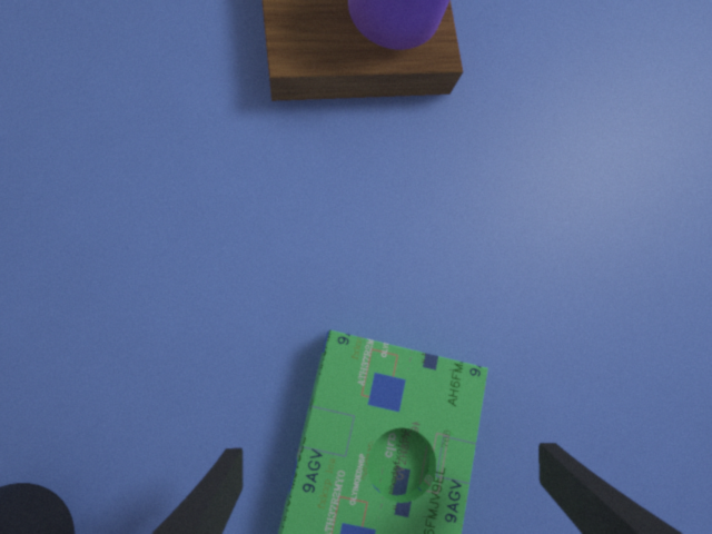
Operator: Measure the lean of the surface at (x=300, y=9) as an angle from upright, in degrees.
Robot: 90
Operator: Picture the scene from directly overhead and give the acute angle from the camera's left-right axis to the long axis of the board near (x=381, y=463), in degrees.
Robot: 77
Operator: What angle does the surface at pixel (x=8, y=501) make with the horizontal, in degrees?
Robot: 90
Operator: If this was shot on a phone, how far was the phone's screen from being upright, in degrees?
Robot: 77
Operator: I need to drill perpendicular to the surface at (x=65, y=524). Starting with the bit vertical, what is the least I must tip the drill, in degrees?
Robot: 90
